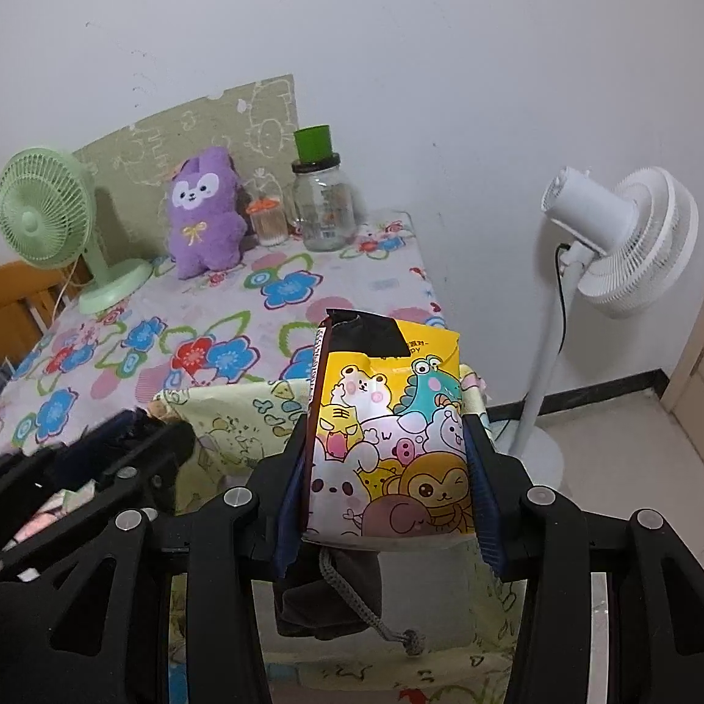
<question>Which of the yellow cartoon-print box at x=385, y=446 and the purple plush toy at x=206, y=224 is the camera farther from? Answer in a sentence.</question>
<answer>Of the yellow cartoon-print box at x=385, y=446 and the purple plush toy at x=206, y=224, the more distant from the viewpoint is the purple plush toy.</answer>
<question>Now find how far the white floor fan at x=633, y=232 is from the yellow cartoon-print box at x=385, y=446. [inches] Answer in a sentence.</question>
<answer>Between the yellow cartoon-print box at x=385, y=446 and the white floor fan at x=633, y=232, the distance is 23.4 inches.</answer>
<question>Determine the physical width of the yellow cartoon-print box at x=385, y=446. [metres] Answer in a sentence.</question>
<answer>The width across the yellow cartoon-print box at x=385, y=446 works out to 0.042 metres.</answer>
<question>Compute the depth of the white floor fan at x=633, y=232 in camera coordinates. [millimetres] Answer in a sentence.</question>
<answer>Along the camera's viewing axis, the white floor fan at x=633, y=232 is 499 millimetres out.</answer>
